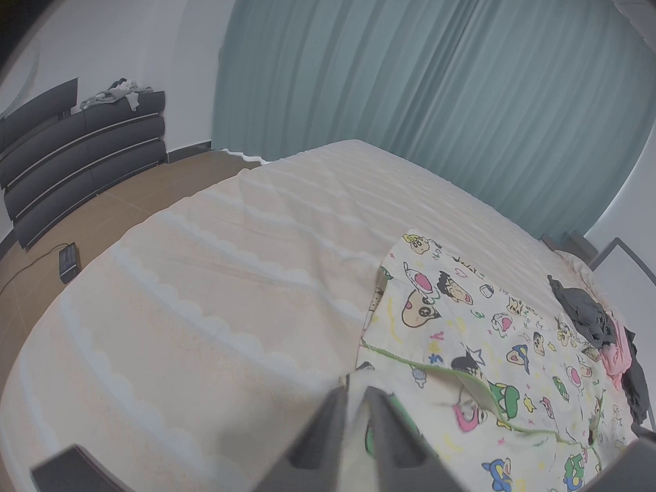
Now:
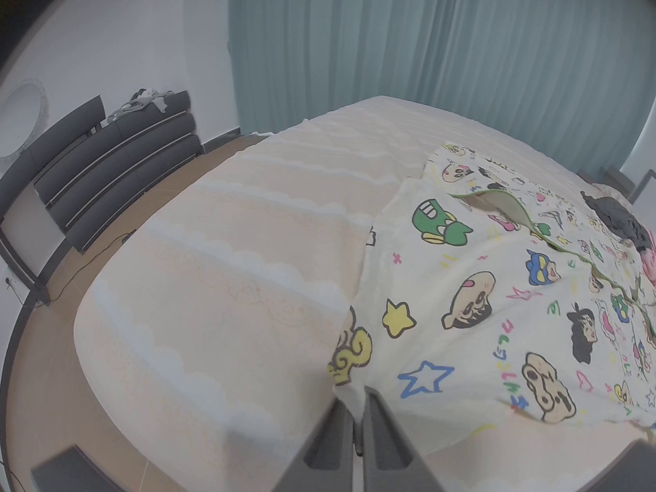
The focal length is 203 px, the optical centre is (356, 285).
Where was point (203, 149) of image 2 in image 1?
[167, 158]
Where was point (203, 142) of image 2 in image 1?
[169, 150]
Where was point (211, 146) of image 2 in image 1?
[177, 155]
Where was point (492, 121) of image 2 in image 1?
[464, 180]
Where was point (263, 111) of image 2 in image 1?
[237, 129]
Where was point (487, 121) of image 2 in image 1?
[459, 180]
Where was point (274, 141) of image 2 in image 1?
[172, 220]
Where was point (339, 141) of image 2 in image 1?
[253, 233]
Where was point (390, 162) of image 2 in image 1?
[305, 298]
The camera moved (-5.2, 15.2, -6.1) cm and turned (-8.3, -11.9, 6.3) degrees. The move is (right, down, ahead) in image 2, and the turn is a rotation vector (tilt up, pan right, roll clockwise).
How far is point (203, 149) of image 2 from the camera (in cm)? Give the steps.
Same point in image 1: (167, 158)
Lens distortion: too large to triangulate
Depth ≈ 126.4 cm
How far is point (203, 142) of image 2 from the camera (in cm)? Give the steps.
Same point in image 1: (169, 150)
Lens distortion: too large to triangulate
Depth ≈ 124.7 cm
